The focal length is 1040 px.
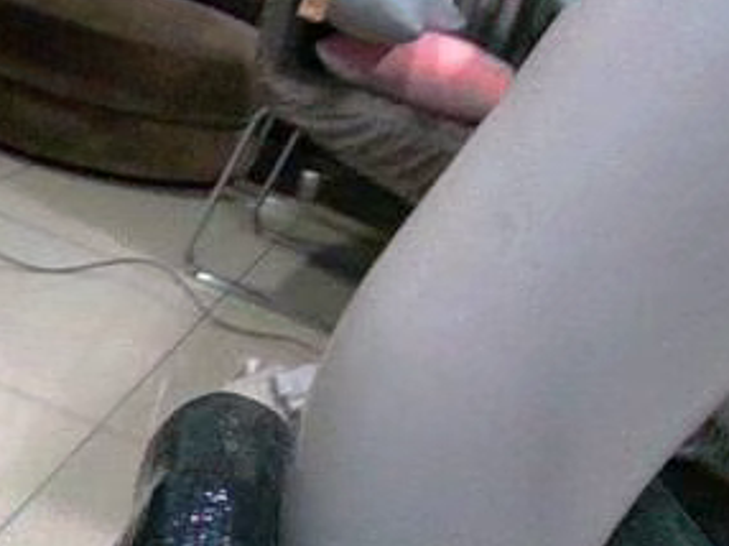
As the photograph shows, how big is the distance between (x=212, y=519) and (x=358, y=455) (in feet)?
0.034

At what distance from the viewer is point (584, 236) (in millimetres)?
61

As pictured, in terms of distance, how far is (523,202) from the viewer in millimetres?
63

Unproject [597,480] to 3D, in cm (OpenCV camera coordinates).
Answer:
(1.4, 1.3, 6.3)

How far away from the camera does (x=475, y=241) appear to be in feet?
0.213

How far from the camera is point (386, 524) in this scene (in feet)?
0.212

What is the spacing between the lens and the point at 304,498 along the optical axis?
6.9cm

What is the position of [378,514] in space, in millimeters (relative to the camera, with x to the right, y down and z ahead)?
(1, 15, 65)

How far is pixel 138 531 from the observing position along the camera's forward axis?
66mm

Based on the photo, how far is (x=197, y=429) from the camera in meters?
0.078

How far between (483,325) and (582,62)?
17 millimetres

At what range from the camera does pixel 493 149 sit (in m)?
0.067

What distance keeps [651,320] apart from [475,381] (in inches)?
0.42

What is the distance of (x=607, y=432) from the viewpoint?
0.204 ft

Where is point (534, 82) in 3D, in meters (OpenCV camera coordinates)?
(0.011, -0.012, 0.068)
